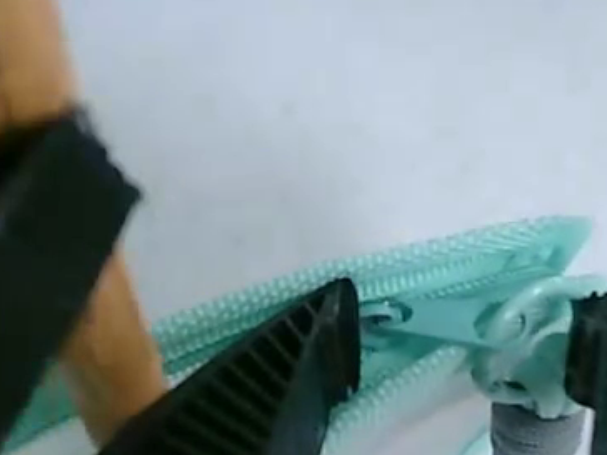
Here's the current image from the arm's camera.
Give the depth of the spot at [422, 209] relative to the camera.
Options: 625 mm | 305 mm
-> 305 mm
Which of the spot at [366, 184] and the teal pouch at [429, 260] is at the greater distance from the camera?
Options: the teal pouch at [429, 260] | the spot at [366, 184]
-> the spot at [366, 184]
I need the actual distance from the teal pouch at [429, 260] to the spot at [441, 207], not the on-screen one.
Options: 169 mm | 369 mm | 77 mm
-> 169 mm
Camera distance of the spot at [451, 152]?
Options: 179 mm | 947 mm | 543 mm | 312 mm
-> 312 mm
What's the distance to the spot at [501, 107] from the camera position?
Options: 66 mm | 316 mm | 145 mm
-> 316 mm
